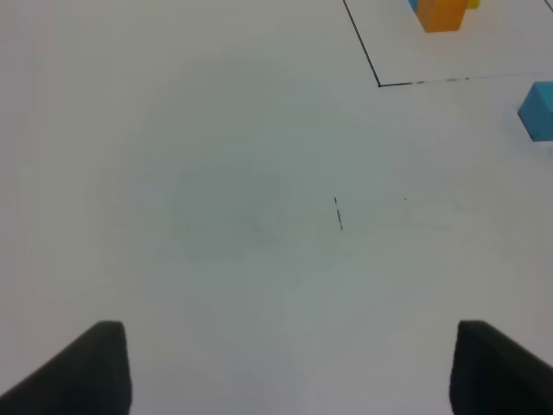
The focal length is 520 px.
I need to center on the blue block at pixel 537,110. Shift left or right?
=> right
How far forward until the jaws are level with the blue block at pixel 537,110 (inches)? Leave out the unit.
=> 14.9
